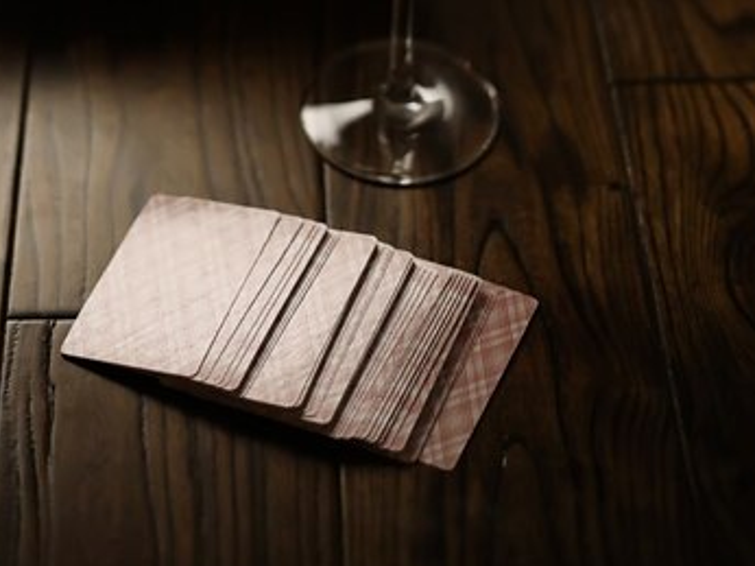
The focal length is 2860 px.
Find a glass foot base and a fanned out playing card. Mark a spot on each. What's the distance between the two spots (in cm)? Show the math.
Glass foot base: pixel (396, 123), depth ≈ 109.6 cm
Fanned out playing card: pixel (304, 326), depth ≈ 101.5 cm
Gap in the image plane ≈ 7.5 cm
Depth gap = 109.6 - 101.5 = 8.1 cm
Total distance = sqrt(gap in the image plane^2 + depth gap^2) = sqrt(7.5^2 + 8.1^2) = 11.0 cm
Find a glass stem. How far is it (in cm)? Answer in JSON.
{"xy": [402, 7], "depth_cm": 106.7}
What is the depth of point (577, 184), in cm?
107.4
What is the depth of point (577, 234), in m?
1.056
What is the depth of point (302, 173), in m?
1.080
